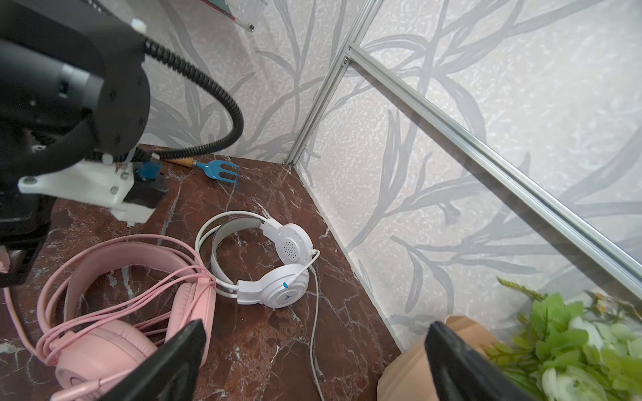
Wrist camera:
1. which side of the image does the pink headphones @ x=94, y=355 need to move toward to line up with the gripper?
right
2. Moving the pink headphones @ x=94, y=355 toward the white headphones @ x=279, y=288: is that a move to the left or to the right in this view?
right
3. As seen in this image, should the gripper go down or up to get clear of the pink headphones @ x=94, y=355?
up
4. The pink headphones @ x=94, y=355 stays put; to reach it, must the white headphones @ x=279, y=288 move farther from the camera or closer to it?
closer
